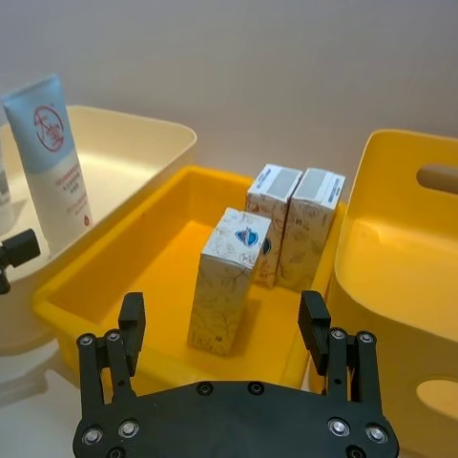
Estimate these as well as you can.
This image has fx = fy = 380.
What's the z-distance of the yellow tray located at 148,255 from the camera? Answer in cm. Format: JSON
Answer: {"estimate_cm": 37.4}
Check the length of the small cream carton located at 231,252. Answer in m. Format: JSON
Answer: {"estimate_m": 0.113}
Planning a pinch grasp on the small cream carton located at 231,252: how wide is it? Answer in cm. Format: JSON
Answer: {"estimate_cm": 3.5}
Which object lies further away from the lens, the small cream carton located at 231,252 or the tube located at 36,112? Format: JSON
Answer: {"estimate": "tube"}
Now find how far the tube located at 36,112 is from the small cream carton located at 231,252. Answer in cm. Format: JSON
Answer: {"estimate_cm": 19.9}
